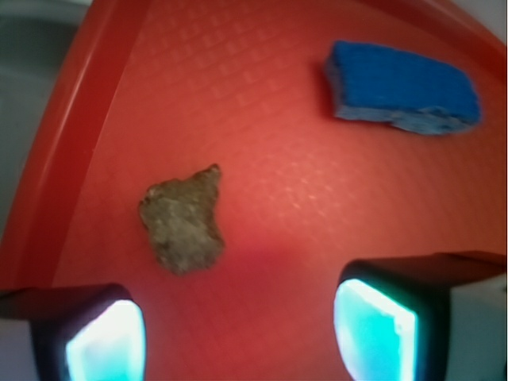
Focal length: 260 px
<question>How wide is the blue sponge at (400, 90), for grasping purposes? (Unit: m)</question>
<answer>0.032m</answer>
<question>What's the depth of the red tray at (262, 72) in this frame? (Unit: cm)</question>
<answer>11.5cm</answer>
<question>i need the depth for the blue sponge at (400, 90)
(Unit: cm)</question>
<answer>10.3cm</answer>
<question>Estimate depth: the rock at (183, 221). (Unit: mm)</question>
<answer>82mm</answer>
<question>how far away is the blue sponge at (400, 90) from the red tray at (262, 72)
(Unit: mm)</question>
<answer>58mm</answer>
